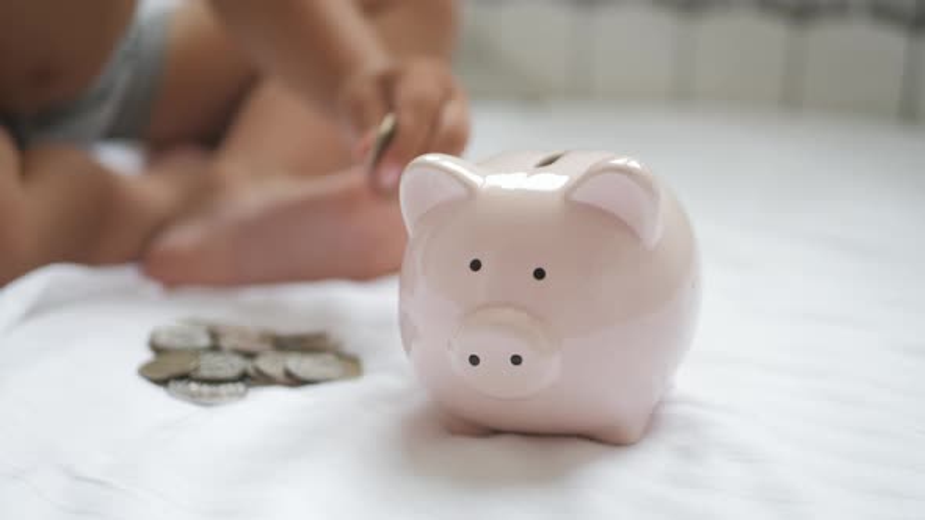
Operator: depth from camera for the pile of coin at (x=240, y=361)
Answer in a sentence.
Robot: The scene depth at the pile of coin at (x=240, y=361) is 19.1 in.
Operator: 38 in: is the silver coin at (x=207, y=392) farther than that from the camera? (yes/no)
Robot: no
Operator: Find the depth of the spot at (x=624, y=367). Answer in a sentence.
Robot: The camera sees the spot at (x=624, y=367) at a depth of 16.7 in.
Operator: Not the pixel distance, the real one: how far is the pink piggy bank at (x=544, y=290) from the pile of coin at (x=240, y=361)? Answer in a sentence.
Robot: The estimated distance from the pile of coin at (x=240, y=361) to the pink piggy bank at (x=544, y=290) is 4.7 in.
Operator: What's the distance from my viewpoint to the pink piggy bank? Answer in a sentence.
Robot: From the lens, the pink piggy bank is about 16.4 in away.
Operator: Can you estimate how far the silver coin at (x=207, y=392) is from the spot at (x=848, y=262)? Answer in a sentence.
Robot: The segment joining the spot at (x=848, y=262) and the silver coin at (x=207, y=392) has a length of 10.6 in.
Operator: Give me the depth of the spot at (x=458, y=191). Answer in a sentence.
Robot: Relative to the camera, the spot at (x=458, y=191) sits at a depth of 16.8 in.
